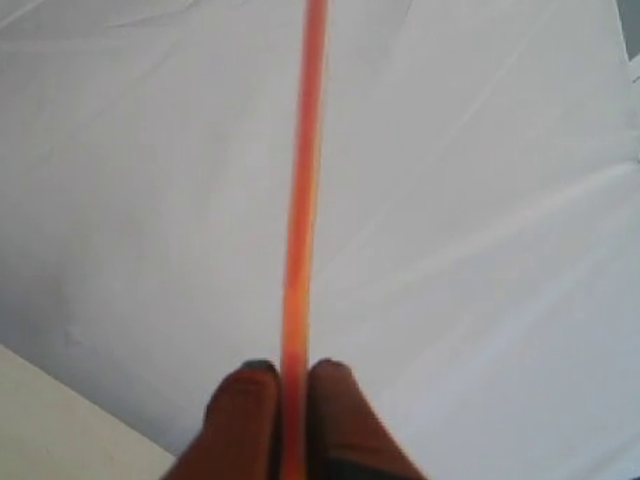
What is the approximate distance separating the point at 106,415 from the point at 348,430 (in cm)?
55.2

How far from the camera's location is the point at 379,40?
0.61 meters

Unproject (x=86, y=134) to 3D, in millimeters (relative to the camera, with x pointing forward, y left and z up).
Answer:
(541, 185, 84)

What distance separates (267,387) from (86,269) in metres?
0.52

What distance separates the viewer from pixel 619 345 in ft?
2.95

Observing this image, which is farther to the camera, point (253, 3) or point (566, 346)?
point (566, 346)

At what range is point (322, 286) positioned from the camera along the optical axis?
0.68m

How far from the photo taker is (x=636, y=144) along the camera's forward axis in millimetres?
784

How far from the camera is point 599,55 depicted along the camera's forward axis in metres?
0.71

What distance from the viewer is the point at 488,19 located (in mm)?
646

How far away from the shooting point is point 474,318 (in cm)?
78.3

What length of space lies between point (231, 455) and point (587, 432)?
0.96m

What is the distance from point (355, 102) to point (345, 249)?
0.14m

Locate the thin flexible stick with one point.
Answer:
(304, 172)

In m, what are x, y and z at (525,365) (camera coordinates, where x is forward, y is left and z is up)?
(0.843, -0.244, -0.149)

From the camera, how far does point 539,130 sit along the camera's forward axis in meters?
0.72

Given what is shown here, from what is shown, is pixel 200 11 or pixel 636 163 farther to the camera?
pixel 636 163

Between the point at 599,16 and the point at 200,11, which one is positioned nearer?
the point at 200,11
